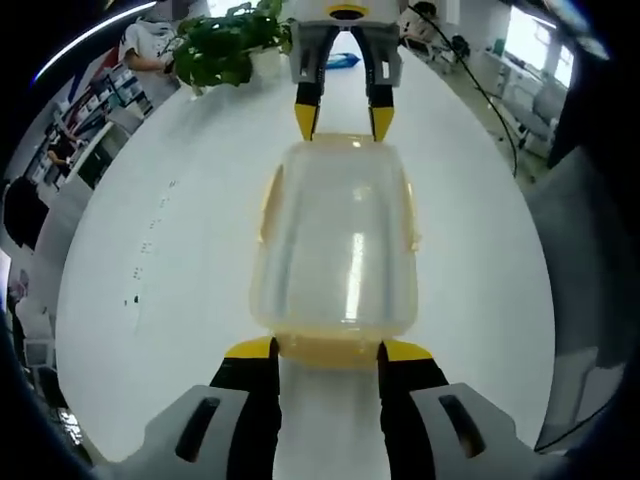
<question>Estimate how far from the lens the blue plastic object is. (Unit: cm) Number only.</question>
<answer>46</answer>
